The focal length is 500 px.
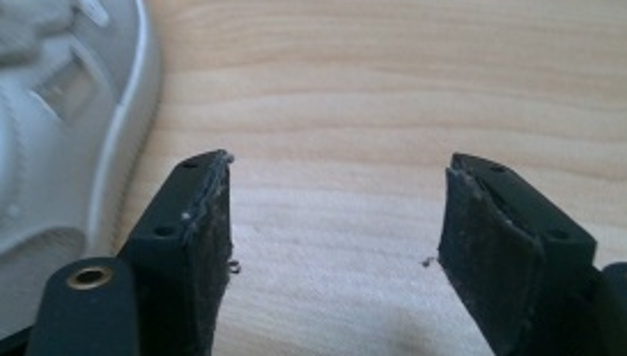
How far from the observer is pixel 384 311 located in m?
0.127

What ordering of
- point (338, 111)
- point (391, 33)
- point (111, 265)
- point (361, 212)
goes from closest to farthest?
point (111, 265) < point (361, 212) < point (338, 111) < point (391, 33)

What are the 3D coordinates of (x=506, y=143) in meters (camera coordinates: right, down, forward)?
(0.060, -0.011, 0.156)

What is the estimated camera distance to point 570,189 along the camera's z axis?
146 millimetres

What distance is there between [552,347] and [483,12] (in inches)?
5.80

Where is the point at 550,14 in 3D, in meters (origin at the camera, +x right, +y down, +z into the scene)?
(0.089, -0.062, 0.190)

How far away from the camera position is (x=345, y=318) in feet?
0.414

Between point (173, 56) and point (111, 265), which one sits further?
point (173, 56)

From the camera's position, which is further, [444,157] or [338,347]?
[444,157]

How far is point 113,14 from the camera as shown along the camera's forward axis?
149 mm

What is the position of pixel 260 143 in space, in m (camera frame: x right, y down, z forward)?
(-0.017, -0.011, 0.158)

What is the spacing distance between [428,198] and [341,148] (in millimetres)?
31

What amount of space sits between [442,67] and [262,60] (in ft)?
0.207

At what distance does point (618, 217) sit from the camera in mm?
141

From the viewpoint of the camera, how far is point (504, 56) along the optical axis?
17.8 centimetres

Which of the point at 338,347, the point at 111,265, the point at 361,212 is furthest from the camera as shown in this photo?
the point at 361,212

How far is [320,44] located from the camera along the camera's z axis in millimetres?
183

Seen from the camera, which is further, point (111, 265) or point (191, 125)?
point (191, 125)

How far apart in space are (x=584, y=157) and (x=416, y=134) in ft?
0.164

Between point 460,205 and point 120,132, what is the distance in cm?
9.2

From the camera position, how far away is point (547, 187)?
5.78 inches

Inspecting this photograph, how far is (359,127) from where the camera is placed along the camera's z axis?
16.1 centimetres
